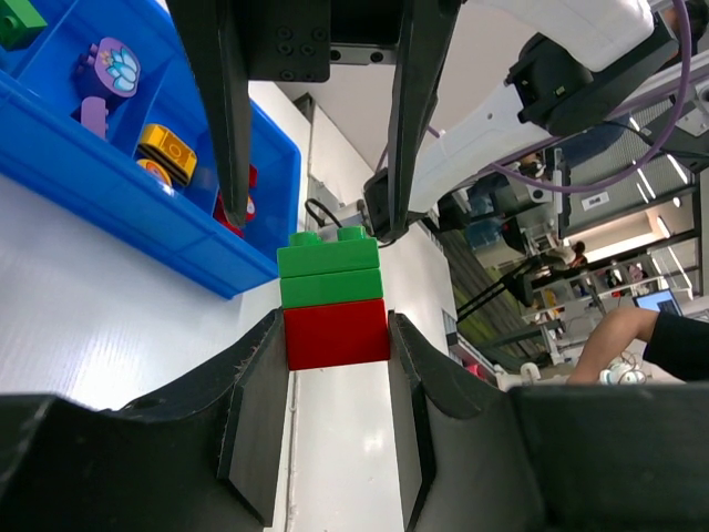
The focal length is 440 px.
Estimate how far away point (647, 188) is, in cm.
429.5
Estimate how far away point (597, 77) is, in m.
0.381
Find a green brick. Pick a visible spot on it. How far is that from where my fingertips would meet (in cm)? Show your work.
Where the fingertips would meet: pixel (339, 320), depth ≈ 14.9 cm
Green brick: pixel (348, 287), depth ≈ 13.5 cm
Forward = object depth − fingertip depth = 13.5 − 14.9 = -1.4 cm
Right of the fingertips ≈ 0.4 cm
Down from the fingertips ≈ -1.2 cm
Distance = √(forward² + right² + down²) = √((-1.4)² + 0.4² + (-1.2)²) = 1.9 cm
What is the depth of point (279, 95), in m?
0.730
